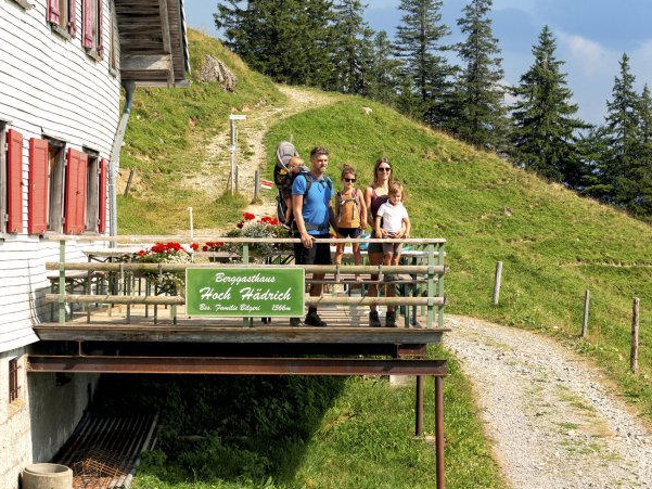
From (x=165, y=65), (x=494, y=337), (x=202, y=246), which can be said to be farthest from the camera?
(x=494, y=337)

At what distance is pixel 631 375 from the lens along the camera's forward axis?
991 inches

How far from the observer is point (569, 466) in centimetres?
1888

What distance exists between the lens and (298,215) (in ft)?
49.5

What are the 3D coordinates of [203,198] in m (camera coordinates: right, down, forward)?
(-4.61, -1.72, 41.58)

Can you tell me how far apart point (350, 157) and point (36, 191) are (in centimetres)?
3766

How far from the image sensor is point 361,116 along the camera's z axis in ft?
193

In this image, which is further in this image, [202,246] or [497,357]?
[497,357]

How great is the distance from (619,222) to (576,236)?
452 cm

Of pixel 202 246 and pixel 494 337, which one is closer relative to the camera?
pixel 202 246

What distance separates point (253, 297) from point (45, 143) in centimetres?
386

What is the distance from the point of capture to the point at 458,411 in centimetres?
2156

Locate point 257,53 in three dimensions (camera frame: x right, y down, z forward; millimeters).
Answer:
(-4904, -13712, 78862)

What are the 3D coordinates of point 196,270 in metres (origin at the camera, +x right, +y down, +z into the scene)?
(-1.74, 0.35, 14.94)

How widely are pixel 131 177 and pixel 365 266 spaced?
94.5ft

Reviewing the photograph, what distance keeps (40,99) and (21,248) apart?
242 centimetres

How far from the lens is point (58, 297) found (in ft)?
50.5

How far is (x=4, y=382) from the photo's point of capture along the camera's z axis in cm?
1429

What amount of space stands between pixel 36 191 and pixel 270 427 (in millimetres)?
6669

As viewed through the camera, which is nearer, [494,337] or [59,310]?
[59,310]

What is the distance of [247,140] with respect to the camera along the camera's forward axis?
169 feet

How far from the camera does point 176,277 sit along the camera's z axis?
15.6 metres

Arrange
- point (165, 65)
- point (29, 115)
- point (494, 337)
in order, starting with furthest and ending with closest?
point (494, 337)
point (165, 65)
point (29, 115)
